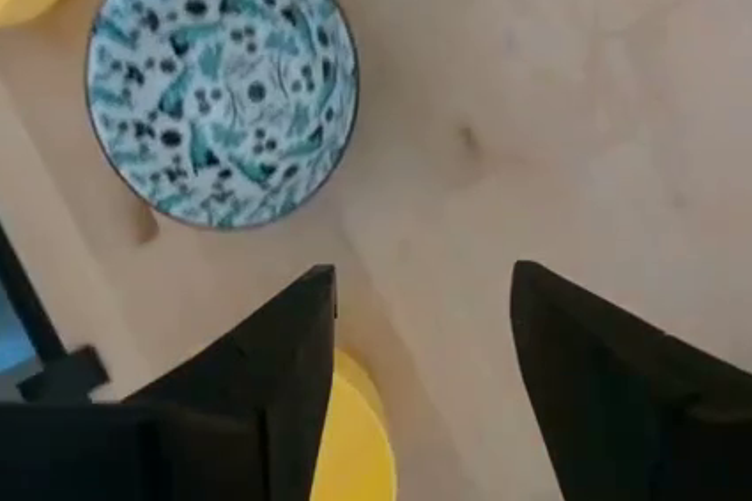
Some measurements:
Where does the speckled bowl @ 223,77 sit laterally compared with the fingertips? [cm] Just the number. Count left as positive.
+8.0
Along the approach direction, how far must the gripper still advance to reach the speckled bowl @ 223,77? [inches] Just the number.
7.3
